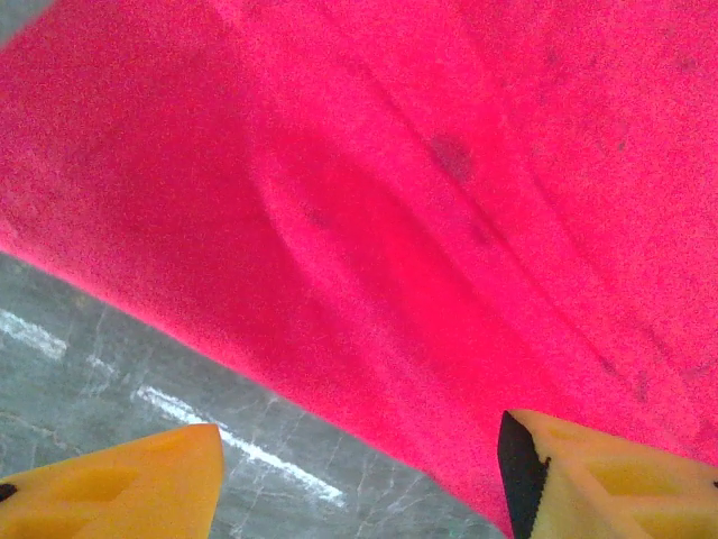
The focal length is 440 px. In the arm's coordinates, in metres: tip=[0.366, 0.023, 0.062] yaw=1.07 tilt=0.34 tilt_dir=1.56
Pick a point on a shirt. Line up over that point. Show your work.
Shirt: at (393, 167)
Going straight down, the gripper lands at: (315, 343)
Offset right in the picture ≈ 0.024 m
Offset up in the picture ≈ 0.052 m
Picture right, in the arm's axes = (cos(yaw), sin(yaw)) = (cos(1.07), sin(1.07)) = (0.480, 0.877)
Picture up, in the arm's axes = (-sin(yaw), cos(yaw)) = (-0.877, 0.480)
Move = offset right * picture right + offset up * picture up = 0.024 * (0.480, 0.877) + 0.052 * (-0.877, 0.480) = (-0.034, 0.046) m
Target = tip + move = (0.366, 0.023) + (-0.034, 0.046) = (0.332, 0.069) m
Length of the move = sqrt((-0.034)^2 + 0.046^2) = 0.057 m
Lined up already (within 0.02 m)? 0.057 >= 0.02, so no
